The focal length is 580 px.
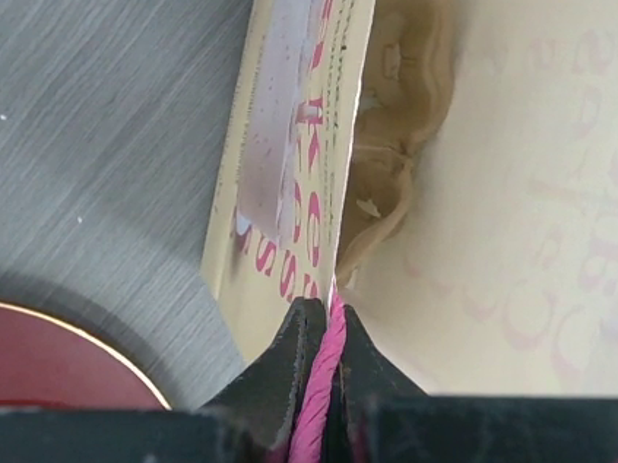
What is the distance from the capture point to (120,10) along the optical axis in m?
0.34

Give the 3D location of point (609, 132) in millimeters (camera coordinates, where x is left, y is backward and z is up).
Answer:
(-123, -228, 41)

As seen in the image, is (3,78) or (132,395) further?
(132,395)

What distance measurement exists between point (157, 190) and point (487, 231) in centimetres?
20.7

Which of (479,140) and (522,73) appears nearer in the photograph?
(522,73)

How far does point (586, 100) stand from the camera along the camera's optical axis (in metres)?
0.24

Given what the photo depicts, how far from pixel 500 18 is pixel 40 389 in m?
0.36

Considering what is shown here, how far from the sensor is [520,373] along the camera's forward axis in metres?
0.24

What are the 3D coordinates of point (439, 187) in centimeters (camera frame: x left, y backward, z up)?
(-7.5, -32.9, 2.5)

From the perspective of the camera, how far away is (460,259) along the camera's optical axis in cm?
29.8

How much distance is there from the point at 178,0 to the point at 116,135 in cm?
8.9

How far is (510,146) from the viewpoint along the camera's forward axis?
0.917 feet

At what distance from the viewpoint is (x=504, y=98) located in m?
0.29

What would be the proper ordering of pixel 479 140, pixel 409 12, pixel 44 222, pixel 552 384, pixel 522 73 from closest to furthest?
pixel 552 384 < pixel 522 73 < pixel 479 140 < pixel 409 12 < pixel 44 222

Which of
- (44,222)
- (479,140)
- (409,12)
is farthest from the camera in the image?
(44,222)

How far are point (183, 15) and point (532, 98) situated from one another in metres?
0.21

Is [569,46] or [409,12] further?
[409,12]

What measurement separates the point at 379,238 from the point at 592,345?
0.15 meters

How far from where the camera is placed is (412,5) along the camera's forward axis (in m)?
0.32

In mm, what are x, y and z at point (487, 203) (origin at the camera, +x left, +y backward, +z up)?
(-91, -288, 14)

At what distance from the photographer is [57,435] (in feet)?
0.11

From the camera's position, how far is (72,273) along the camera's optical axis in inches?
14.66

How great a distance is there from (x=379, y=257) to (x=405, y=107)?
0.312 ft
